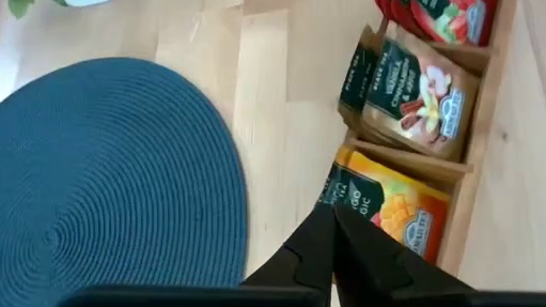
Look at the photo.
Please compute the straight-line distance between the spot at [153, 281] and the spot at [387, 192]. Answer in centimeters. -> roughly 19.6 cm
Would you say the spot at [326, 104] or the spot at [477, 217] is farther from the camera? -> the spot at [326, 104]
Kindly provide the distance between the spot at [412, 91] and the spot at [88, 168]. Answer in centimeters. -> roughly 29.5 cm
